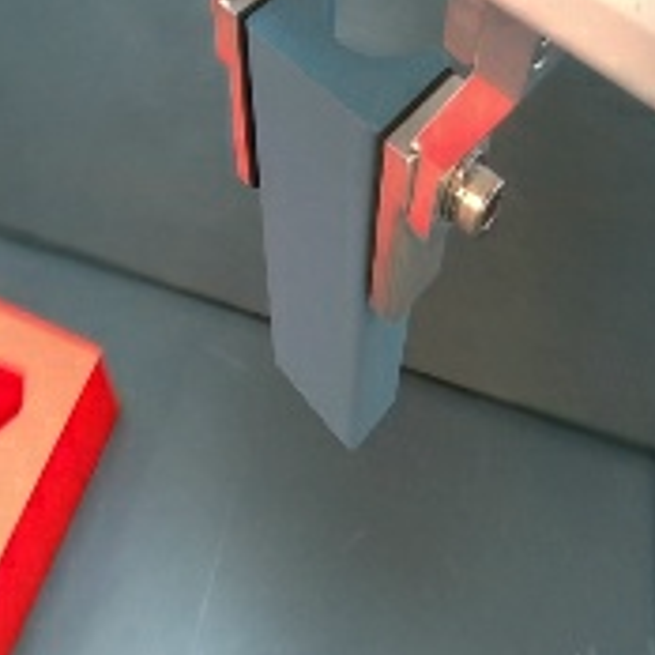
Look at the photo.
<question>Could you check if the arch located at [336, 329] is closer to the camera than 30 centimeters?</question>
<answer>yes</answer>
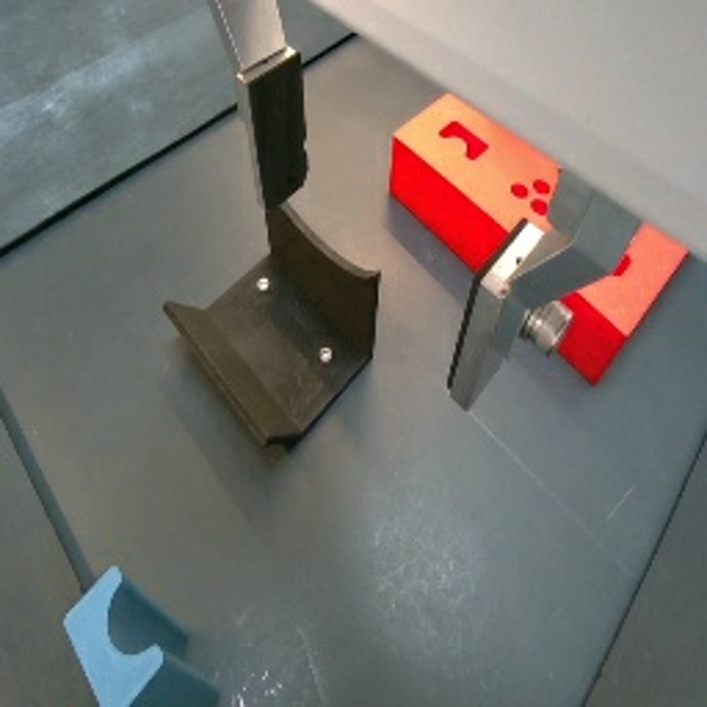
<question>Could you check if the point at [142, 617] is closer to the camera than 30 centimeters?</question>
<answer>yes</answer>
